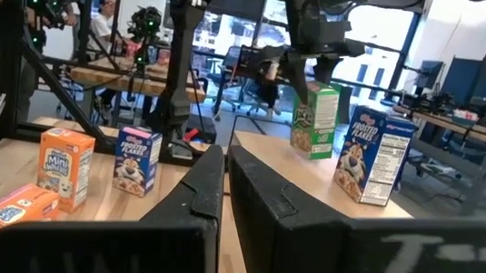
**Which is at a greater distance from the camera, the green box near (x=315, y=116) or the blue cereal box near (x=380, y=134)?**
the green box

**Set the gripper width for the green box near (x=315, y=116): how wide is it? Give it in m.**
0.081 m

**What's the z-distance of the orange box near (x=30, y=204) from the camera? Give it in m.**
0.293 m

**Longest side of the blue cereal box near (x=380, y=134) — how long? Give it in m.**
0.122 m

